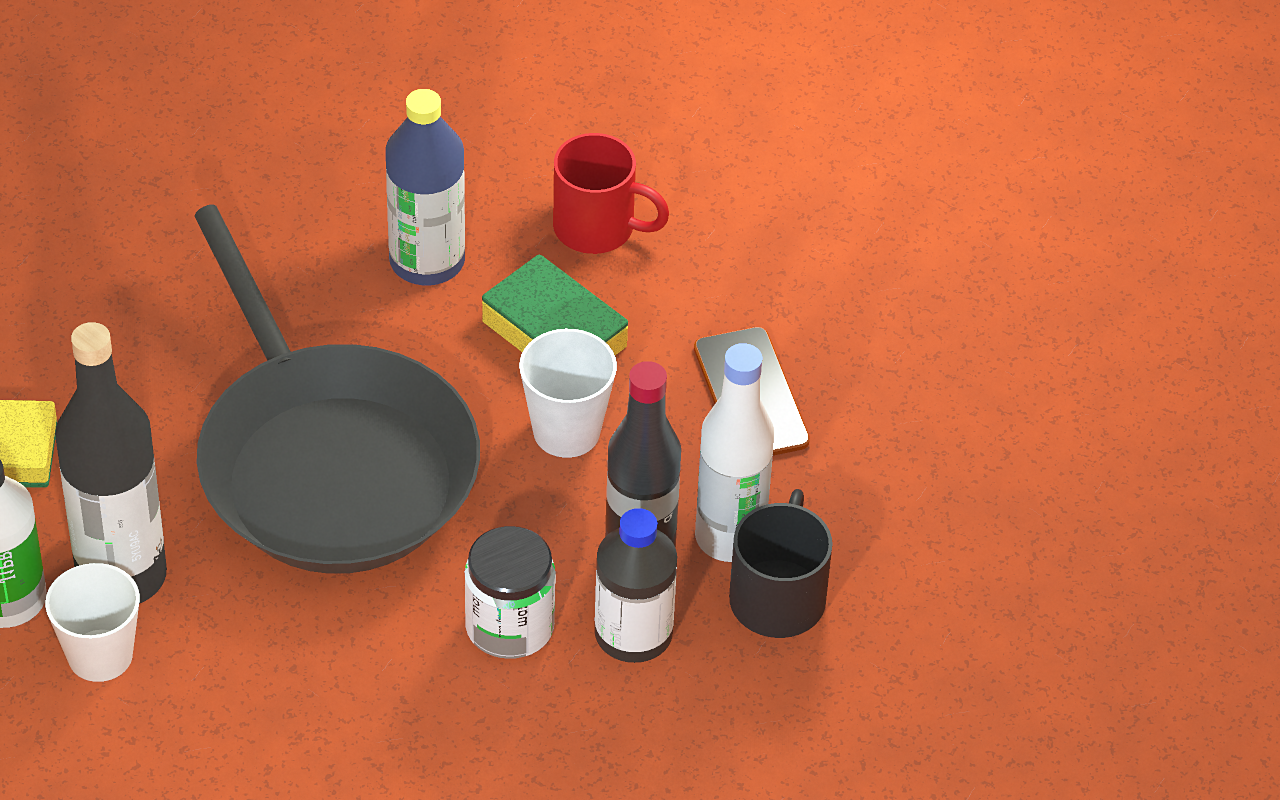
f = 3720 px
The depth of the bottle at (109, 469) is 2.95 m.
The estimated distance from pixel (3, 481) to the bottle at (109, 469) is 0.09 m.
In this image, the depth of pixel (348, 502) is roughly 3.16 m.
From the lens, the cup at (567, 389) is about 3.23 m away.
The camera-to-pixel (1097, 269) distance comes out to 3.37 m.
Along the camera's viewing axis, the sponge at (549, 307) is 3.27 m out.
